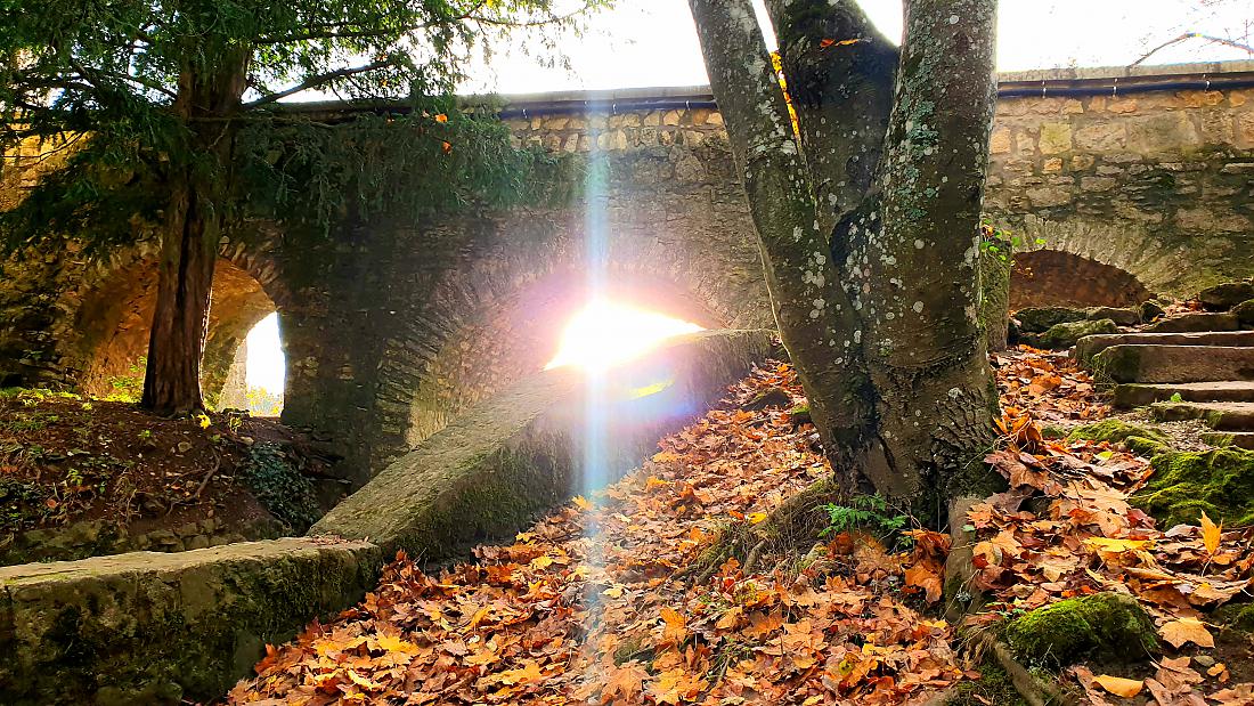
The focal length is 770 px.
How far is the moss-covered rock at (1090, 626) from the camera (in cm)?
177.8
